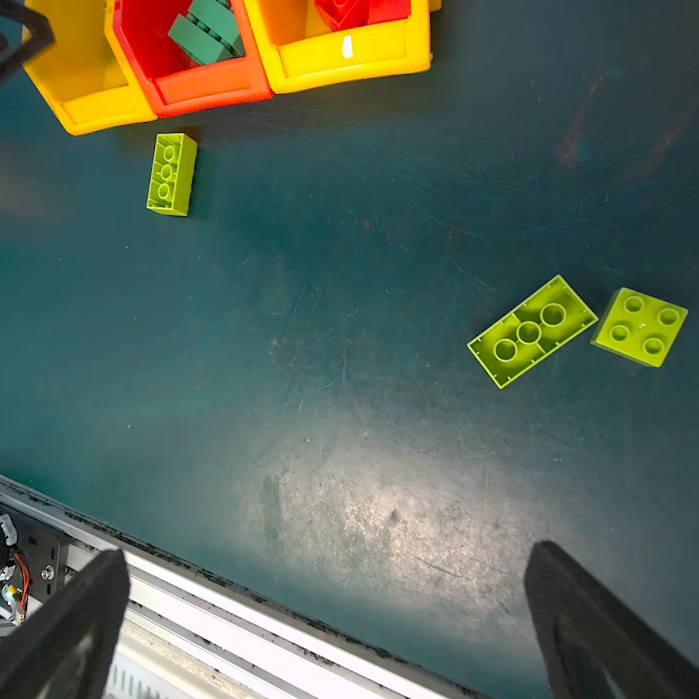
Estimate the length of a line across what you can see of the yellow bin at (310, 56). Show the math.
Real size: about 11.9 cm
Edges: (259, 46), (429, 46)
Apparent size = 429 - 259 = 170 px
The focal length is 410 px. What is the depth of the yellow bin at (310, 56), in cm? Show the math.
Depth = focal length * real size / apparent size = 410 * 11.9 / 170 = 28.7 cm
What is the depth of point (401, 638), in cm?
28.9
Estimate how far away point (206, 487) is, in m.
0.361
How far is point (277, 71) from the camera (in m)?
0.301
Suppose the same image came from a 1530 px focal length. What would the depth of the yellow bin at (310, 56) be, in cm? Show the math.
Depth = focal length * real size / apparent size = 1530 * 11.9 / 170 = 107.1 cm
